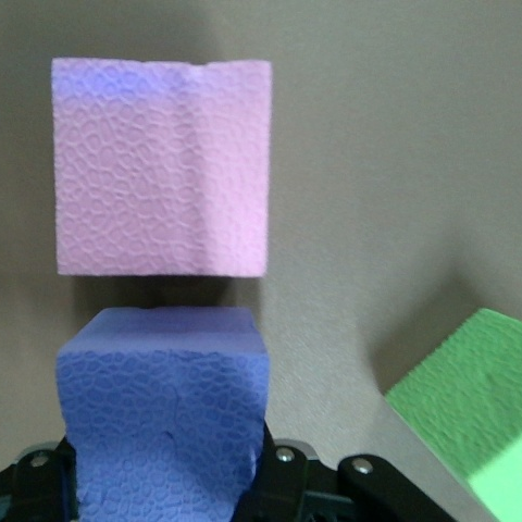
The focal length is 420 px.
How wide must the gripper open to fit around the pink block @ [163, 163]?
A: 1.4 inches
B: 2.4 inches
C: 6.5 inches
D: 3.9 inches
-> B
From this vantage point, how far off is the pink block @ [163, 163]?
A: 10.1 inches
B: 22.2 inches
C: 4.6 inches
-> C
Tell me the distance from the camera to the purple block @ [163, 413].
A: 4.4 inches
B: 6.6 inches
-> A
